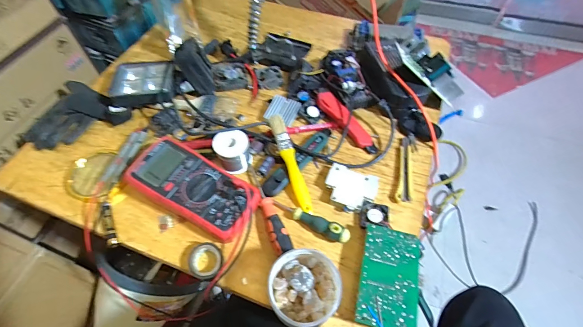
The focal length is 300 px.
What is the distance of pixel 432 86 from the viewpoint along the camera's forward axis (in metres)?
0.519

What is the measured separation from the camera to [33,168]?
19.41 inches

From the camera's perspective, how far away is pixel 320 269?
14.80 inches

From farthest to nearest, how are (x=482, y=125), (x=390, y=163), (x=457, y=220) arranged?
(x=482, y=125) > (x=457, y=220) > (x=390, y=163)

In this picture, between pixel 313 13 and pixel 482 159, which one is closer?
pixel 313 13

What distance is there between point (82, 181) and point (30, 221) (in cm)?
30.6

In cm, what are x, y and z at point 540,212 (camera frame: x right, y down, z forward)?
(85.8, 17.0, 103.8)

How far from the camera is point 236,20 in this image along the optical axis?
715 millimetres

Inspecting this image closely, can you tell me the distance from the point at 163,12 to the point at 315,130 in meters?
0.375

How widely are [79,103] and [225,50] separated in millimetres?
287

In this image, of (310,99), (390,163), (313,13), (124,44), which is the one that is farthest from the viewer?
(313,13)

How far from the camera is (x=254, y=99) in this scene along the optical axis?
0.574 meters

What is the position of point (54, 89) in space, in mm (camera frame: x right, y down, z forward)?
(-491, -153, 625)

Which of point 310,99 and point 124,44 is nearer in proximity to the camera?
point 310,99

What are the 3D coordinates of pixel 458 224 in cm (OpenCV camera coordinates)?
(49.7, 18.3, 89.6)

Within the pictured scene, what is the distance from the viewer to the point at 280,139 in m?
0.472

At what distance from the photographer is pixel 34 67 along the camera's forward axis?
581mm

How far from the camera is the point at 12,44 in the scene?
0.534 m

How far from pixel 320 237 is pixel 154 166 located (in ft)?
0.858

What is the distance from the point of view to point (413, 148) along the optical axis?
0.509m

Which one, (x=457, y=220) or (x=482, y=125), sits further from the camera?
(x=482, y=125)

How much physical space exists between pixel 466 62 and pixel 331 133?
123.5 cm

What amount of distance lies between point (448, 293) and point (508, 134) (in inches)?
30.40
